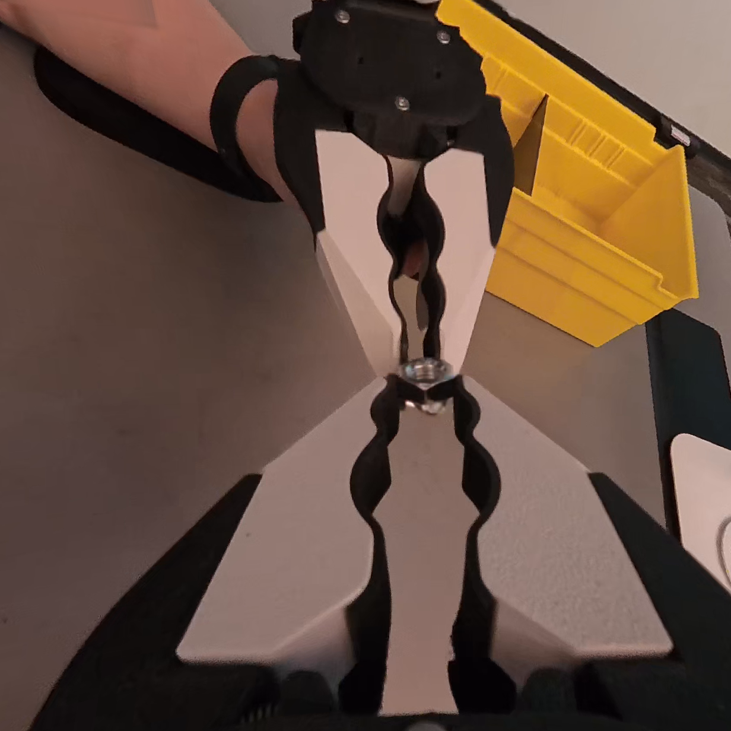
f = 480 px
<question>In this image, is the nut at (426, 371) over 20 cm away from the camera?</question>
<answer>no</answer>
<question>The point at (323, 54) closer than 25 cm to the lens?</question>
<answer>yes</answer>
<question>depth of the point at (342, 610)
[centimetres] Just the number.</question>
<answer>7</answer>
<question>For this image, determine the depth of the point at (460, 234). [centimetres] Just the number.</question>
<answer>18</answer>
